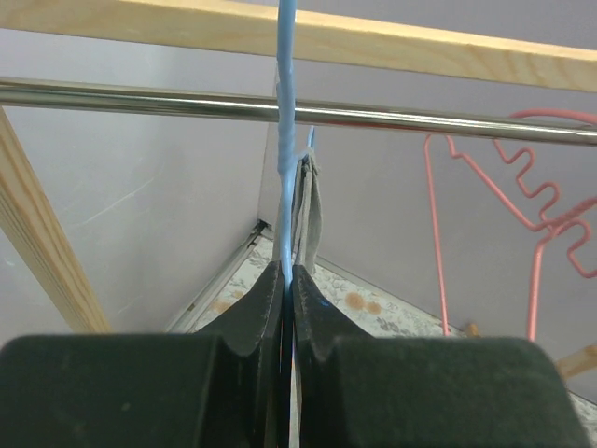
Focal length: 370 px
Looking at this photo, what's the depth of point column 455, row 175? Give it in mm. Approx. 558 mm
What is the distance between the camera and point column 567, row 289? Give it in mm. Approx. 589 mm
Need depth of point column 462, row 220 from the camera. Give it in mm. Approx. 601 mm
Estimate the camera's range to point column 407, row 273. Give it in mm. Approx. 731 mm
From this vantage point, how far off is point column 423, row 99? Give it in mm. Approx. 507 mm
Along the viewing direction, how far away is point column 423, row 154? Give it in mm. Approx. 559 mm
